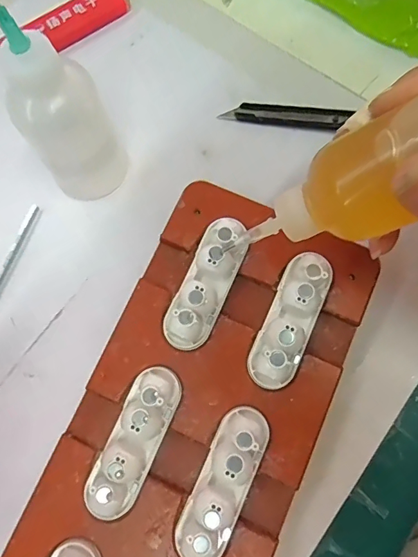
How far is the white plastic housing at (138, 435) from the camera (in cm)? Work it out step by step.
Endpoints: (169, 369), (98, 519)
Real span: about 6.7 cm
Span in pixels = sqrt((169 - 98)^2 + (519 - 369)^2) = 166 px
Focal length: about 440 px
Depth = focal length * real span / span in pixels = 440 * 6.7 / 166 = 17.8 cm
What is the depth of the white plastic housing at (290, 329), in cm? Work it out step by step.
Endpoints: (318, 254), (262, 388)
Real span: about 6.2 cm
Span in pixels = sqrt((318 - 262)^2 + (388 - 254)^2) = 145 px
Depth = focal length * real span / span in pixels = 440 * 6.2 / 145 = 18.8 cm
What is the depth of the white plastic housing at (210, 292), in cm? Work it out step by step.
Endpoints: (238, 220), (176, 349)
Real span: about 6.3 cm
Span in pixels = sqrt((238 - 176)^2 + (349 - 220)^2) = 143 px
Depth = focal length * real span / span in pixels = 440 * 6.3 / 143 = 19.4 cm
